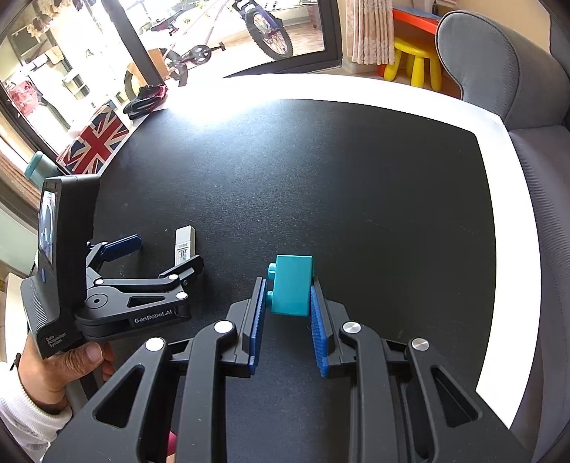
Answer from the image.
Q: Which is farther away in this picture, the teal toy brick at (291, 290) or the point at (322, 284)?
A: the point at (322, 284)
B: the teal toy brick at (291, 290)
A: A
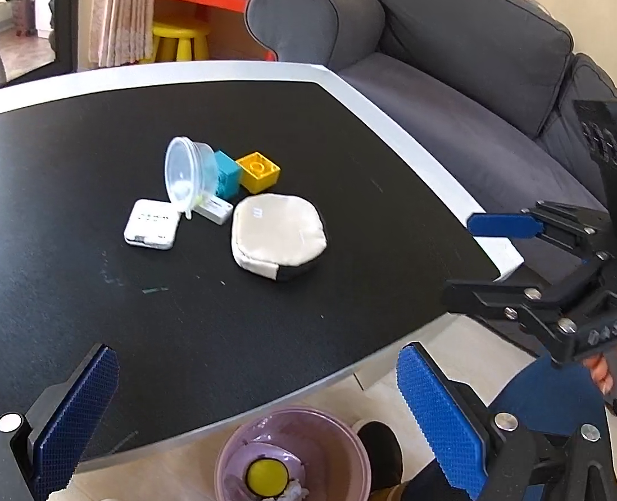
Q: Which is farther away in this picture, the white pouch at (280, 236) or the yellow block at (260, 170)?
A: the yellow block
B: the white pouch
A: A
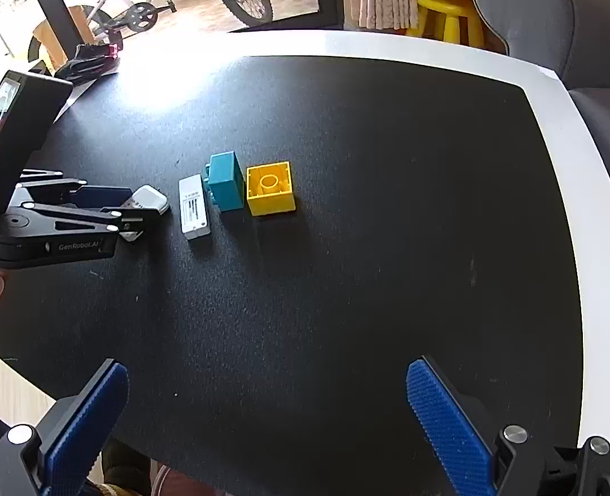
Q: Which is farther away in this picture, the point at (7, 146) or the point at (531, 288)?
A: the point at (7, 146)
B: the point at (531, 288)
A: B
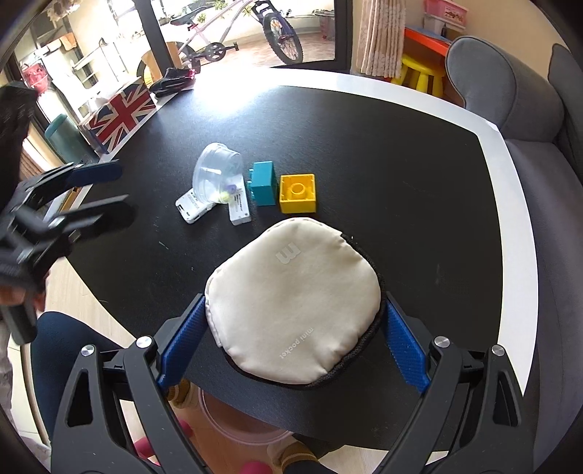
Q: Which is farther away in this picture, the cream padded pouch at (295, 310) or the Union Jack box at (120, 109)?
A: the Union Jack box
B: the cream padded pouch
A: A
